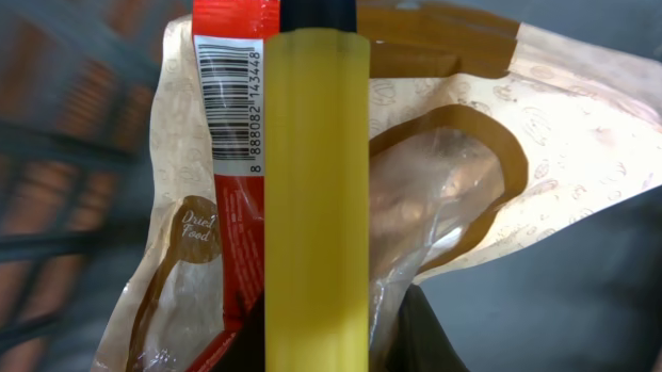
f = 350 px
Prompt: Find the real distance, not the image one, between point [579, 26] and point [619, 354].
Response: It's about 5.7 in.

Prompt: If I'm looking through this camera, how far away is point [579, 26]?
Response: It's roughly 6.2 in from the lens.

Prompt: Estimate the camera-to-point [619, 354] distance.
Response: Maybe 5.7 in.

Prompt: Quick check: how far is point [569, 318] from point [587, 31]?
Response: Approximately 5.1 in.

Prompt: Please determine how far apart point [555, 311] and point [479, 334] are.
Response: Looks like 1.4 in.

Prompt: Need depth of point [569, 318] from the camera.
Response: It's about 6.0 in away.

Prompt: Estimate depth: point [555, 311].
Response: Maybe 6.0 in.

